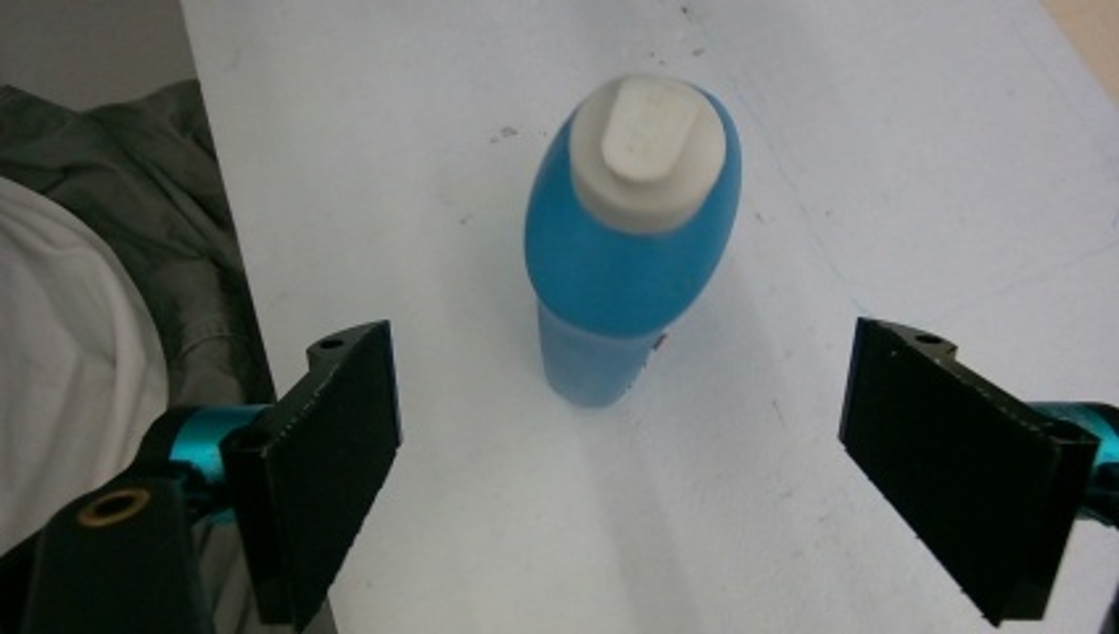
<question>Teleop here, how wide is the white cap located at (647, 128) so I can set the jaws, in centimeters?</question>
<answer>3.0 centimeters</answer>
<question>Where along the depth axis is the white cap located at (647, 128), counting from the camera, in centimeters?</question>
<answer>10.8 centimeters</answer>
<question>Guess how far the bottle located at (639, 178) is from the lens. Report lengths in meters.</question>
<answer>0.109 meters</answer>
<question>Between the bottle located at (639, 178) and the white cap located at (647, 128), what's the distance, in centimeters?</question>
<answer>1.0 centimeters</answer>
